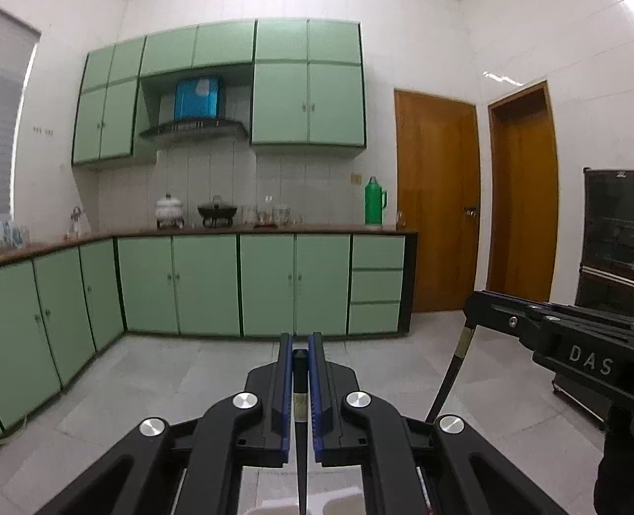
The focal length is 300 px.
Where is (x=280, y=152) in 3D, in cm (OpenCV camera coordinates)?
(-26.9, -80.7, 219.9)

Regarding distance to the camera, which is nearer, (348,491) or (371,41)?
(348,491)

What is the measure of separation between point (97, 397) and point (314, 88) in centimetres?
232.9

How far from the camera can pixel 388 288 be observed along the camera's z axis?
2.033 metres

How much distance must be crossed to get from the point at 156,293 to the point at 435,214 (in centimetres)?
239.3

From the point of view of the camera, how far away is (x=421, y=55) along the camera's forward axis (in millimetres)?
2287

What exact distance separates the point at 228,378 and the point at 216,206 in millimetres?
1180

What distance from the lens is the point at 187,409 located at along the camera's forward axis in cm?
121.0

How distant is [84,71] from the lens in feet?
5.318

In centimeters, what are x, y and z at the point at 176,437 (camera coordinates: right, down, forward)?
(-3.6, 4.7, 6.2)

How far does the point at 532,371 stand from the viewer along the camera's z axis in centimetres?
147.8

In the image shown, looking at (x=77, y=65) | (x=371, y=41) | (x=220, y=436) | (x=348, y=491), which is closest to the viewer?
(x=220, y=436)

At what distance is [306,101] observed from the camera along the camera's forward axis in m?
1.875

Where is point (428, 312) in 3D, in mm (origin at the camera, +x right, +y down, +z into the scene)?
(1056, 516, 2684)

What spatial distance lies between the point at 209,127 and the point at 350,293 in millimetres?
1496

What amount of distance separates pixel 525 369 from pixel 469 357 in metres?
0.419

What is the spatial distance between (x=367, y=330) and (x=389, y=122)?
174.1 centimetres

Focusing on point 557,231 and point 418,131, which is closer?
point 557,231

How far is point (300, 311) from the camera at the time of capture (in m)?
2.016

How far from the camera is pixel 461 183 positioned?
99.98 inches

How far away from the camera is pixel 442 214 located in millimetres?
2569

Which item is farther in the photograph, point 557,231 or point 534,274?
point 534,274

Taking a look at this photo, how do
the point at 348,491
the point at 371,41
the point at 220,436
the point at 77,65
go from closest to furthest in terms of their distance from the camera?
the point at 220,436, the point at 348,491, the point at 77,65, the point at 371,41
